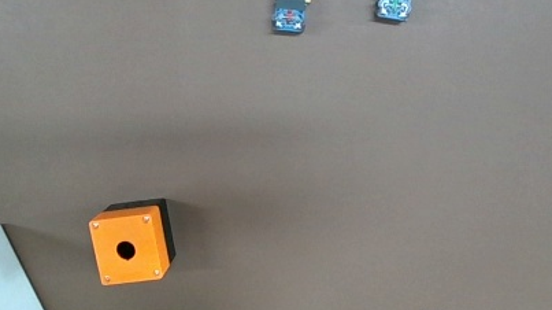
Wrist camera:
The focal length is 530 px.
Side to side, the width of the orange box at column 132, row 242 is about 8.6 centimetres.
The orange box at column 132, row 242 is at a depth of 59.3 centimetres.
